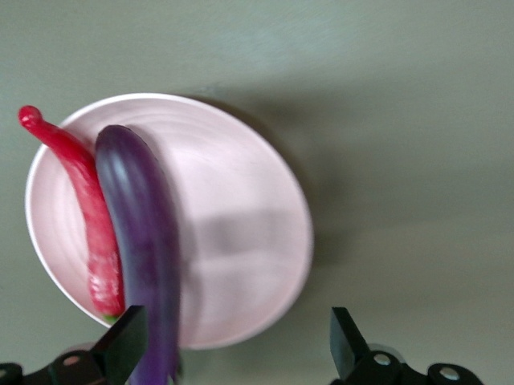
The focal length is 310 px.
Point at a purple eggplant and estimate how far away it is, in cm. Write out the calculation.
Location: (134, 186)
Opposite edges: (120, 257), (179, 248)
Apparent size = √((179 - 120)² + (257 - 248)²) = 60 px
Real size ≈ 3.7 cm
Distance from the camera = focal length · real size / apparent size = 310 · 3.7 / 60 = 19.1 cm
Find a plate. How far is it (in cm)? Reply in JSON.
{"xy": [245, 224], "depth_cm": 22.9}
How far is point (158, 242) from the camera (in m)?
0.194
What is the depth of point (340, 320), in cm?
13.4
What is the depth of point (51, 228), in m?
0.225
